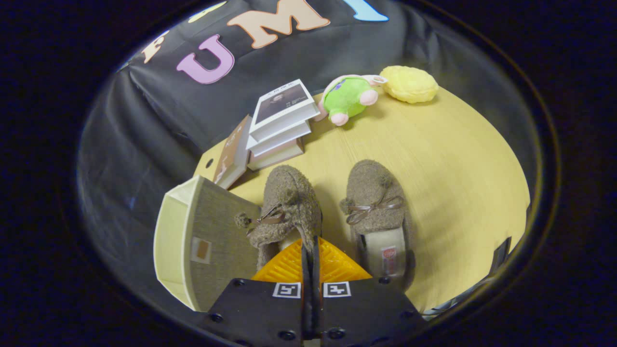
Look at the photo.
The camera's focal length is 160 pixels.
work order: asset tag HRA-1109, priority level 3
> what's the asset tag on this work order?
the asset tag is HRA-1109.
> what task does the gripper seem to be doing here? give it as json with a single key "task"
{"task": "handling a pair of fuzzy brown shoes"}
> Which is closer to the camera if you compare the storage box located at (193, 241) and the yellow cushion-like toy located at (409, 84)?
storage box
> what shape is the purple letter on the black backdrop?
it's shaped like a capital u.
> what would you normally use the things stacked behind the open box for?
they look like books, so they're normally used for reading.
